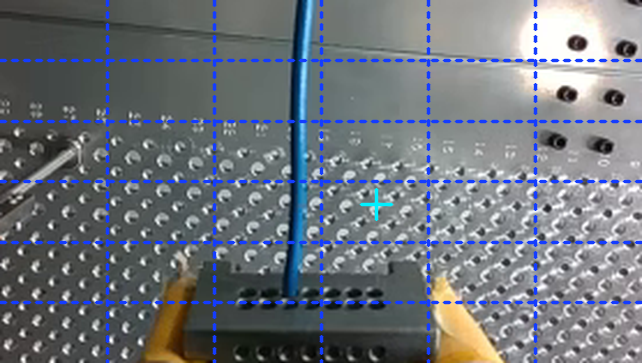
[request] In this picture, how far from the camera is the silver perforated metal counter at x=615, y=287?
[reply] about 0.477 meters
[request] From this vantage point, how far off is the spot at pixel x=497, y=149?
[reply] about 0.448 meters
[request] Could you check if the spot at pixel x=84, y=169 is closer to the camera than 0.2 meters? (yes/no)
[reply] no
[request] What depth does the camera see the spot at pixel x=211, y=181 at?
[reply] about 0.448 meters
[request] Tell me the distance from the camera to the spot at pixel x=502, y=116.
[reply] about 0.442 meters
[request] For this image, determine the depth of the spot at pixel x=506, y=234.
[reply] about 0.465 meters
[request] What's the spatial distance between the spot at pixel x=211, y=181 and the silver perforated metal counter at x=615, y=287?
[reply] about 0.282 meters
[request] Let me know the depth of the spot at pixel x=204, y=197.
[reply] about 0.450 meters
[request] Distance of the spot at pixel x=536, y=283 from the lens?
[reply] about 0.474 meters
